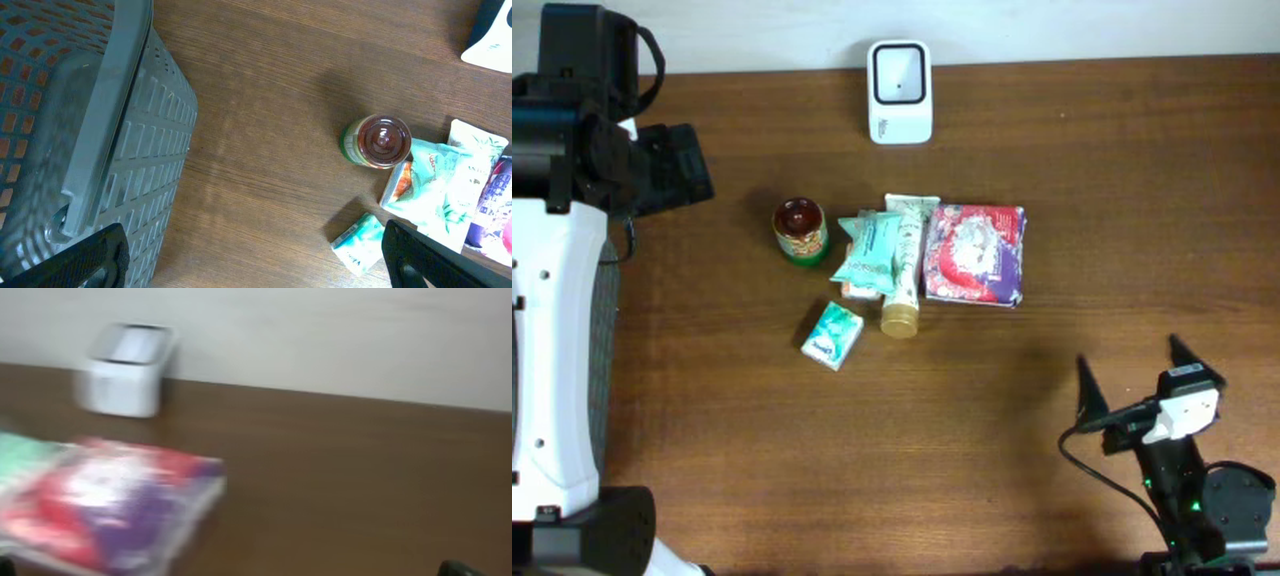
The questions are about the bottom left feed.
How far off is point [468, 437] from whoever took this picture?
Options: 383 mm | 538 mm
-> 538 mm
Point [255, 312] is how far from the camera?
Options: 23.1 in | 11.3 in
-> 23.1 in
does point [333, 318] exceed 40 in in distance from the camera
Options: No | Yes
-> No
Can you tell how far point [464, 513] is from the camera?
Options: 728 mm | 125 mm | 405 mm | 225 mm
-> 405 mm
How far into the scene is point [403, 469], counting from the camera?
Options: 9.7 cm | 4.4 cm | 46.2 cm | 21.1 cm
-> 46.2 cm
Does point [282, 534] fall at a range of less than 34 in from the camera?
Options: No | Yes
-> Yes
